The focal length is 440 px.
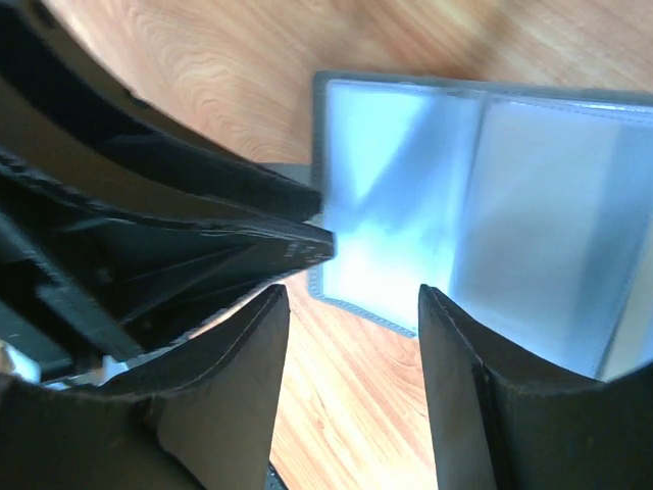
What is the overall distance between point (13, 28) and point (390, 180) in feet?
0.399

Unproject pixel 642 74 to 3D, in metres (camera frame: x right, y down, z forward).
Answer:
(0.088, -0.048, 0.115)

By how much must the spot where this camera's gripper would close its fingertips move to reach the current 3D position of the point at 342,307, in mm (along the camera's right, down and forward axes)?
(5, 14, 67)

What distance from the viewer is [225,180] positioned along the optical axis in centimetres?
16.1

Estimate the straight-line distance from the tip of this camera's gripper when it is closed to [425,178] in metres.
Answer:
0.055

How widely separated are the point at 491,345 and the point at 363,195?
103 mm

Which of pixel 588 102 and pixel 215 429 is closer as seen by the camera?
pixel 215 429

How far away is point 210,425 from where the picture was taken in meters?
0.072

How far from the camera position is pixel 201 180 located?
157 mm

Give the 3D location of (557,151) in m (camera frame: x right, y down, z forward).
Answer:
(0.067, -0.027, 0.123)

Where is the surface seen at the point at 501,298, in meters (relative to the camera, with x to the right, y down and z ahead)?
(0.060, 0.018, 0.146)

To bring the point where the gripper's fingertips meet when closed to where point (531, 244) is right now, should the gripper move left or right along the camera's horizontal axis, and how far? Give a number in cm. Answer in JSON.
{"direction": "right", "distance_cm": 6.2}

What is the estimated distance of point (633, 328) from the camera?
12.2 cm

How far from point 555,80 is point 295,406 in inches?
8.70

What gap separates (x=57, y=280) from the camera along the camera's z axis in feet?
0.386

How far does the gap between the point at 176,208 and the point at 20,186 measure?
0.036 meters

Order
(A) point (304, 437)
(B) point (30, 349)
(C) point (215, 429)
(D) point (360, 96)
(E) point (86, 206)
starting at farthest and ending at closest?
(A) point (304, 437) → (D) point (360, 96) → (B) point (30, 349) → (E) point (86, 206) → (C) point (215, 429)

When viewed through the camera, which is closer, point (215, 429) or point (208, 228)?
point (215, 429)

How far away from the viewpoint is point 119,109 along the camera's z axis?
0.134 meters

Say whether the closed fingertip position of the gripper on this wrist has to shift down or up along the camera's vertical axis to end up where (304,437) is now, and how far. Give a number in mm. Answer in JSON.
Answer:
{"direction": "down", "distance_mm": 100}

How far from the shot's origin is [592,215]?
0.121 meters

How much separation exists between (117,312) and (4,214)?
4.8cm

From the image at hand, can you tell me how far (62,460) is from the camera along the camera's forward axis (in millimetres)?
42

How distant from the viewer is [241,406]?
0.089 m

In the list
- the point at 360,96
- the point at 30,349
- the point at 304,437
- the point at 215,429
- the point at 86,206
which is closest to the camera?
the point at 215,429

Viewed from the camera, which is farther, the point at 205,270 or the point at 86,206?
the point at 205,270

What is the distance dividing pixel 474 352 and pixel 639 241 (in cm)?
6.9
